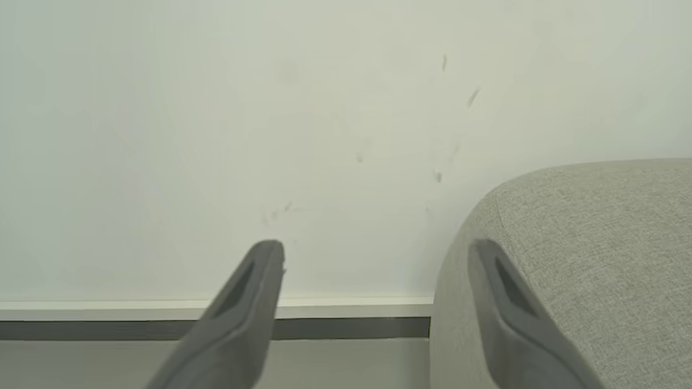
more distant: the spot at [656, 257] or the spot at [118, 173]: the spot at [118, 173]
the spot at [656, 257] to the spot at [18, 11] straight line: 0.58 m
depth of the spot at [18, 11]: 0.48 m
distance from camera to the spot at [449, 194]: 0.53 m
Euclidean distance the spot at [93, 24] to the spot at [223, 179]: 0.19 m
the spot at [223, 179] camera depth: 0.54 m
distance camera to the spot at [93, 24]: 0.48 m
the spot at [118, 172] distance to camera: 0.55 m
